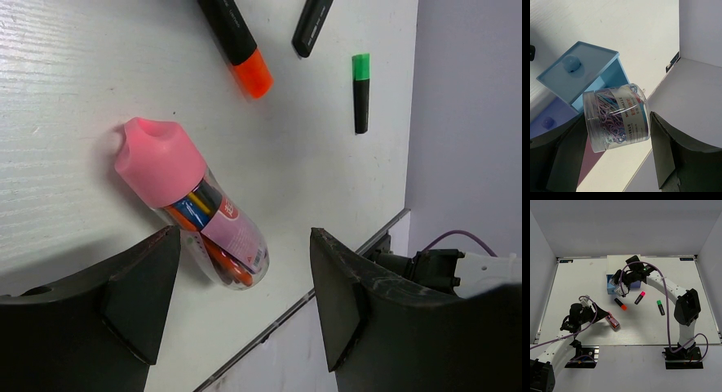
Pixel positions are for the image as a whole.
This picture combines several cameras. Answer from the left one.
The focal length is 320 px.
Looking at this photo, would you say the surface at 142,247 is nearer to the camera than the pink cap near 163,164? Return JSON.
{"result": true}
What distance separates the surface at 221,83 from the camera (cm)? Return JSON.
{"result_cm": 23.8}
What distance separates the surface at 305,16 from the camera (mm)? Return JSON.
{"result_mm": 307}
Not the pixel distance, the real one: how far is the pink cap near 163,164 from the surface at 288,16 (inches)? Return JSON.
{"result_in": 8.5}
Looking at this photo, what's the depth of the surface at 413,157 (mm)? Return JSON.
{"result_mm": 758}
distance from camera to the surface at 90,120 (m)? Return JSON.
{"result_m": 0.166}
